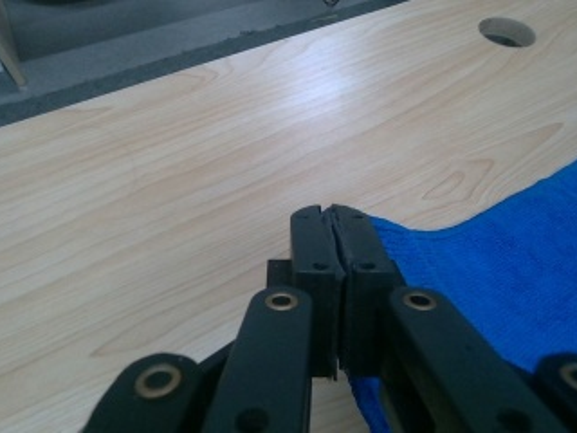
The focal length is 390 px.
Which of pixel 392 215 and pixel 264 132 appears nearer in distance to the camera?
pixel 392 215

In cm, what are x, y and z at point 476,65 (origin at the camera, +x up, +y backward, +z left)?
(12.2, -31.6, -15.2)

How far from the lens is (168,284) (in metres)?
0.199

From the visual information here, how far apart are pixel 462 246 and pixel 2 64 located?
135.6 cm

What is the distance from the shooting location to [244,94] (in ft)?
0.940

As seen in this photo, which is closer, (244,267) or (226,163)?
(244,267)

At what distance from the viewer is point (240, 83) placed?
0.294 meters

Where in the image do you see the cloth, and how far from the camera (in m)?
(552, 262), 0.210 m

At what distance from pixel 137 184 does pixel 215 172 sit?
1.85 inches

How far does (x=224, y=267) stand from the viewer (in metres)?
0.205

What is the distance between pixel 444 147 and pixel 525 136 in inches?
2.42

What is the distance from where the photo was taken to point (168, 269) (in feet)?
0.668

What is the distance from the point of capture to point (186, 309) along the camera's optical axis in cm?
19.1

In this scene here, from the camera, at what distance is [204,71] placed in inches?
11.90

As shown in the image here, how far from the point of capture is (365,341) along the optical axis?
0.081m

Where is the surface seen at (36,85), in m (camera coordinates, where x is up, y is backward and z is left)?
(0.400, -1.183, 0.770)

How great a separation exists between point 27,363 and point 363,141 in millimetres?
222

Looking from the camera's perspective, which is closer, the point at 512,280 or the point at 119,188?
the point at 512,280
